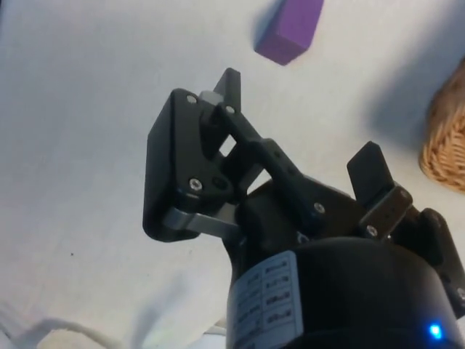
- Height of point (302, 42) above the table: 1 inch
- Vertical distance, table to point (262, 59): 0 inches
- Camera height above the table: 14 inches
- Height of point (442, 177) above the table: 3 inches
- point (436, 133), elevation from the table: 3 inches
